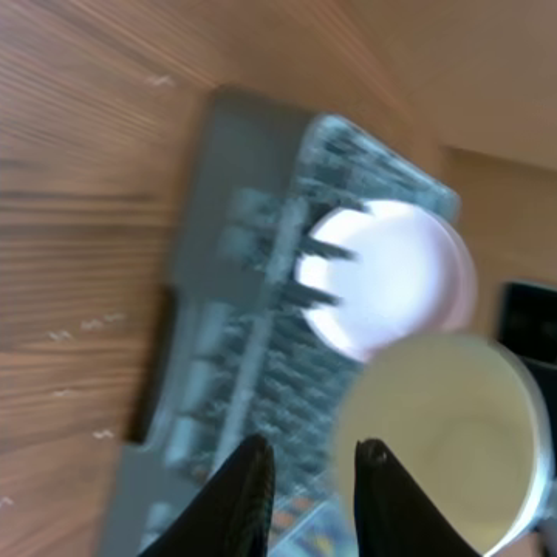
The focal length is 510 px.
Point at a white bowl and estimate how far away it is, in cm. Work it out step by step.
Position in the image: (401, 287)
Edge pixels: (328, 293), (465, 247)
Size in pixels = √((465 - 328)² + (293 - 247)²) = 145 px
Real size ≈ 15.5 cm
Distance from the camera = focal length × real size / size in pixels = 510 × 15.5 / 145 = 54.5 cm
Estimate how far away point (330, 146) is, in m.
0.493
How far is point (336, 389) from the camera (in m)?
0.631
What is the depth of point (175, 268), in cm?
42.1
